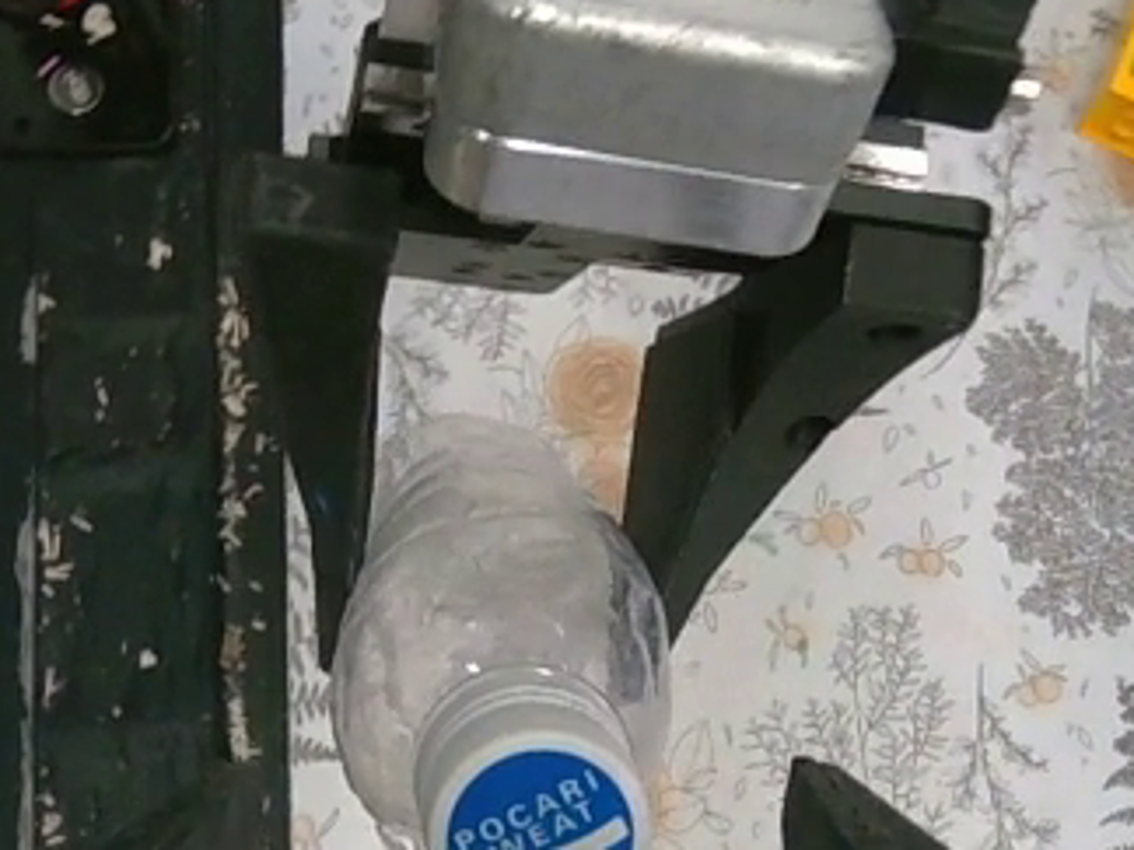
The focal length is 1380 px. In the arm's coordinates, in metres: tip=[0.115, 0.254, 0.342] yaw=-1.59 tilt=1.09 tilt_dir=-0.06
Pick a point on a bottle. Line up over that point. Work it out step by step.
Bottle: at (502, 666)
Going straight down, the gripper lands at: (510, 808)
Offset right in the image ≈ 0.000 m
Offset up in the image ≈ 0.023 m
Image right, in the arm's axes = (cos(yaw), sin(yaw)) = (cos(-1.59), sin(-1.59)) = (-0.019, -1.000)
Image up, in the arm's axes = (-sin(yaw), cos(yaw)) = (1.000, -0.019)
Move = offset right × image right + offset up × image up = 0.000 × (-0.019, -1.000) + 0.023 × (1.000, -0.019) = (0.023, 0.000) m
Goal = tip + move = (0.115, 0.254) + (0.023, 0.000) = (0.138, 0.254) m
Distance to move = √(0.023² + 0.000²) = 0.023 m
Lined up before moving (within 0.02 m)? 0.023 ≥ 0.02, so no
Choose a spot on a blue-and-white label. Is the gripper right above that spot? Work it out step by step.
Blue-and-white label: at (540, 823)
Going straight down, the gripper lands at: (510, 808)
Offset right in the image ≈ 0.003 m
Offset up in the image ≈ -0.002 m
Image right, in the arm's axes = (cos(yaw), sin(yaw)) = (cos(-1.59), sin(-1.59)) = (-0.019, -1.000)
Image up, in the arm's axes = (-sin(yaw), cos(yaw)) = (1.000, -0.019)
Move = offset right × image right + offset up × image up = 0.003 × (-0.019, -1.000) + (-0.002) × (1.000, -0.019) = (-0.002, -0.003) m
Goal = tip + move = (0.115, 0.254) + (-0.002, -0.003) = (0.113, 0.251) m
Distance to move = √((-0.002)² + (-0.003)²) = 0.004 m
Lined up (within 0.02 m)? 0.004 < 0.02, so yes
